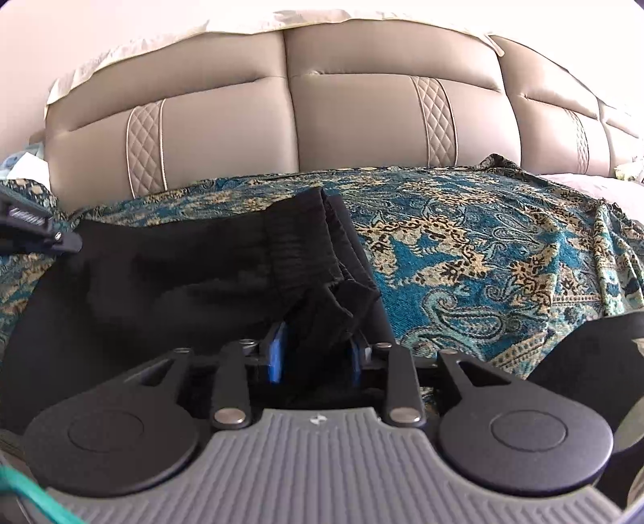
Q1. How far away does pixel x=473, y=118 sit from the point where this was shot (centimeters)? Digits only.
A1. 64.9

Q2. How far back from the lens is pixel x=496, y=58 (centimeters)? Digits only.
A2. 67.8

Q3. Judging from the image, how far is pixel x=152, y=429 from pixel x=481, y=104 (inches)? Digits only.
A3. 35.3

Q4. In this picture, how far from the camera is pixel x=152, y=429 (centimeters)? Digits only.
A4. 4.7

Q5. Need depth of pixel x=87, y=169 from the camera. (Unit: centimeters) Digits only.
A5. 53.1

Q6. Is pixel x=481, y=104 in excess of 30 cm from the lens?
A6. yes

